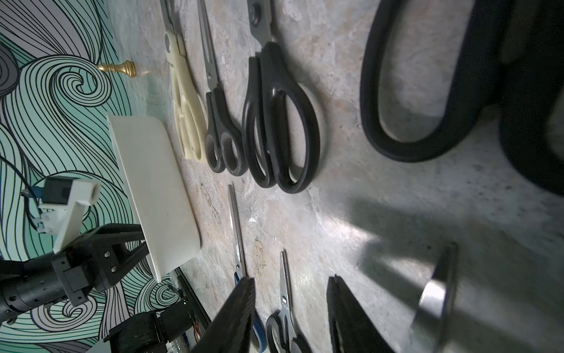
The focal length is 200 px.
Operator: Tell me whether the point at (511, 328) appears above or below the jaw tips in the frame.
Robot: below
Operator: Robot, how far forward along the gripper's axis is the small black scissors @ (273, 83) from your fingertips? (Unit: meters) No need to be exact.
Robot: 0.04
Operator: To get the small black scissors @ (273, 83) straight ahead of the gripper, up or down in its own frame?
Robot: up
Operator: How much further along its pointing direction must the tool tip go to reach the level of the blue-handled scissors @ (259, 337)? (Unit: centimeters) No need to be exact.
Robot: 5
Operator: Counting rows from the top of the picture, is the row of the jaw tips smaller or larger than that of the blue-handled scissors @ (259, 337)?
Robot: smaller
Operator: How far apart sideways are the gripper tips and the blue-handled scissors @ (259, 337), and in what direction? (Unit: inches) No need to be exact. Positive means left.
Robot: +1
